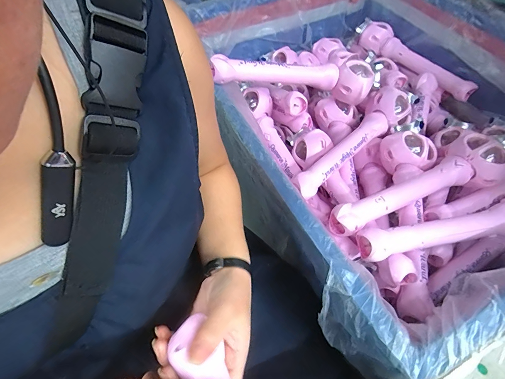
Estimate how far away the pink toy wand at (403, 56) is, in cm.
74.0
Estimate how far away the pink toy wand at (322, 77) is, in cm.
55.4
